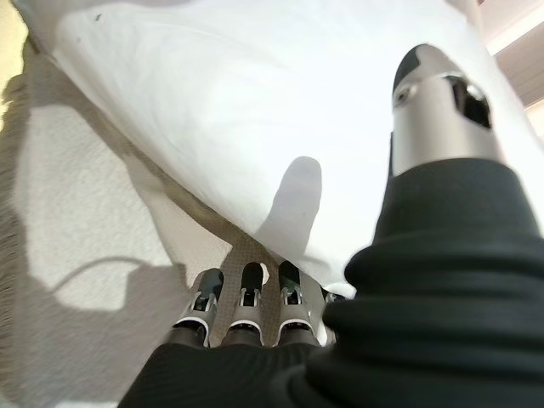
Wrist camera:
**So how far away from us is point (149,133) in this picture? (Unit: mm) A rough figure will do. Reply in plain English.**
Point (149,133) sits about 179 millimeters away.

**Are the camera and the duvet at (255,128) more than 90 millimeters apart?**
yes

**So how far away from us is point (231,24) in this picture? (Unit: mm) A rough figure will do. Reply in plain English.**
Somewhere near 209 millimeters.

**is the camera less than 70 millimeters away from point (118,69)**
no

